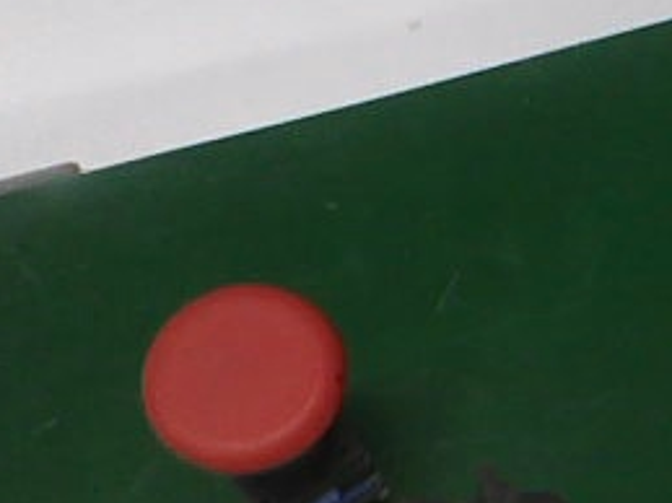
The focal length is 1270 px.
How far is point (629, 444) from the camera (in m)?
0.307
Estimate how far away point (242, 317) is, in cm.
26.3
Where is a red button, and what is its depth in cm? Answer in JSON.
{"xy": [245, 366], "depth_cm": 25.9}
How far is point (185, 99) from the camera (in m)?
0.429
